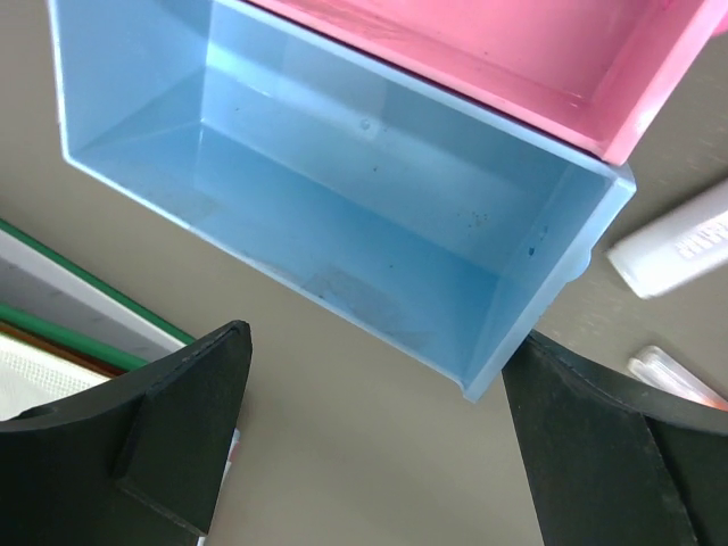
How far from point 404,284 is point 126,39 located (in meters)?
0.132

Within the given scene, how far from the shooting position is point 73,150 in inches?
6.15

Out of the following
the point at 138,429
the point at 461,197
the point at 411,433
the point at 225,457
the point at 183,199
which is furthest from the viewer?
the point at 411,433

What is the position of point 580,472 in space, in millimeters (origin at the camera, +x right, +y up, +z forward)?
(43, -40, 89)

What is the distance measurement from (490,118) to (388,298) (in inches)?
2.76

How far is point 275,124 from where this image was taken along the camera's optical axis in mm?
197

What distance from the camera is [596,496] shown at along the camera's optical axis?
0.083 m

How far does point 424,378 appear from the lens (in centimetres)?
22.8

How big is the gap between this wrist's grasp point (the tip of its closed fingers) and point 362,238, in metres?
0.043

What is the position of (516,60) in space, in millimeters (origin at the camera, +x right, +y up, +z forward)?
(51, 74, 153)

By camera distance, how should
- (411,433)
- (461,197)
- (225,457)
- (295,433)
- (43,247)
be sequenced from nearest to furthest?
(225,457) → (461,197) → (411,433) → (295,433) → (43,247)

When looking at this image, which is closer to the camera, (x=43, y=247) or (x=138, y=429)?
(x=138, y=429)

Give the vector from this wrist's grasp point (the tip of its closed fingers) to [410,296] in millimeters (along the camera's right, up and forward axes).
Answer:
(13, 11, 6)

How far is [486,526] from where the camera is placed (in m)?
0.254

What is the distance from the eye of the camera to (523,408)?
0.124m

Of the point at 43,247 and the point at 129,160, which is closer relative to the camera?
the point at 129,160

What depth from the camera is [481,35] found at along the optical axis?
154 mm

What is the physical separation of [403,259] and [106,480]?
121 mm

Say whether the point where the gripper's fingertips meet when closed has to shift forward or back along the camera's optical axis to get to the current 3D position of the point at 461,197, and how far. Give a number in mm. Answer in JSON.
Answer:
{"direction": "forward", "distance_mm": 29}

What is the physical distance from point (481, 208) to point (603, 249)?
49mm

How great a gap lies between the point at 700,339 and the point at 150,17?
24.0 cm

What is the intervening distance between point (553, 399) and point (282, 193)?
0.421 feet

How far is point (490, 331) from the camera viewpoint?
0.136m

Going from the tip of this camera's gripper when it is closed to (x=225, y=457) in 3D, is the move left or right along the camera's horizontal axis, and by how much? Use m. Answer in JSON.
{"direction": "left", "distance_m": 0.042}

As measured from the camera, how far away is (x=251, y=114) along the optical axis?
0.199m

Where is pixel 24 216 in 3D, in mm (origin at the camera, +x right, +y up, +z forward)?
(-237, 39, 301)
